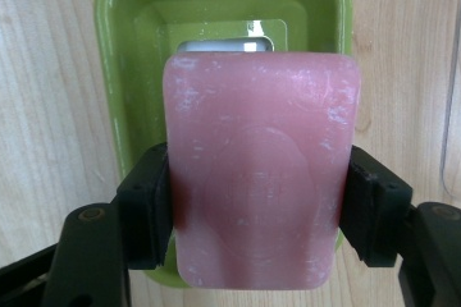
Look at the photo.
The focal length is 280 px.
Q1. Looking at the soap, how wide is it?
A1. 46 millimeters

Q2. what depth is the soap at
A2. 64 millimeters

